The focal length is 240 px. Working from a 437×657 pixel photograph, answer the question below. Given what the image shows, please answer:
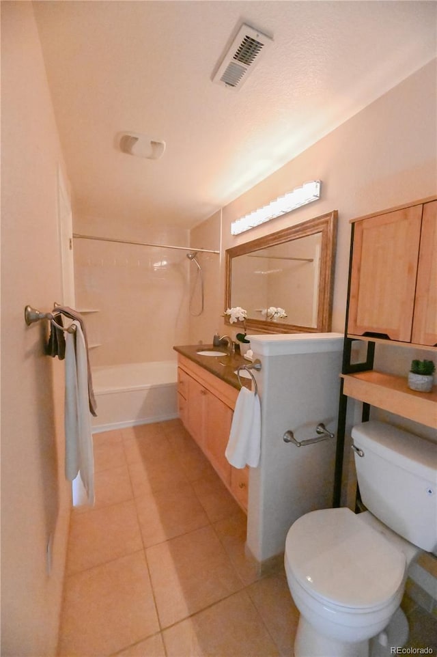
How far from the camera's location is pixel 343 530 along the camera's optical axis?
101 cm

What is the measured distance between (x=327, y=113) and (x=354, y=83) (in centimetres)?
19

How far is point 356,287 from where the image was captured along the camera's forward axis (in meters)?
1.11

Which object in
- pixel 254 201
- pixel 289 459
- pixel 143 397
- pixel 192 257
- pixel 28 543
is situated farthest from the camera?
pixel 192 257

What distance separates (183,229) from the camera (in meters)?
3.56

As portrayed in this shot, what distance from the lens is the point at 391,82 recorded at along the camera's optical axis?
3.70ft

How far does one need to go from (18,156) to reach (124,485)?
2.03 meters

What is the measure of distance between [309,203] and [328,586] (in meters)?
1.87

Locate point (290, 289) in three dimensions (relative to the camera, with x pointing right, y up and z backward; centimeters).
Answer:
(54, 29, -183)

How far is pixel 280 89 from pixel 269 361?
1.32 meters

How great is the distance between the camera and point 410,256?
906 millimetres

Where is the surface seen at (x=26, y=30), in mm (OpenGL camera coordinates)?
(-614, 952, -782)

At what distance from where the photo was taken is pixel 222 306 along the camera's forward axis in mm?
2715

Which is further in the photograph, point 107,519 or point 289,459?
point 107,519

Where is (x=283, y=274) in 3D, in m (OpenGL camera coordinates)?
(0.50, 0.42, -1.90)

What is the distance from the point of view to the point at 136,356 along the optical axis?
11.5 feet

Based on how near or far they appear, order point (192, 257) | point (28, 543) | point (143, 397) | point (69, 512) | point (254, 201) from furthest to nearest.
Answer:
1. point (192, 257)
2. point (143, 397)
3. point (254, 201)
4. point (69, 512)
5. point (28, 543)

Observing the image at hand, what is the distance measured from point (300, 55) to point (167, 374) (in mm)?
3136

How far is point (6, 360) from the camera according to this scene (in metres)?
0.57

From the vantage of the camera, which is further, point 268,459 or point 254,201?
point 254,201

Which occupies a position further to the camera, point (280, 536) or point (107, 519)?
point (107, 519)

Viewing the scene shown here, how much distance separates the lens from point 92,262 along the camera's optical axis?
124 inches

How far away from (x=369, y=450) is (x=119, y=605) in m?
1.32
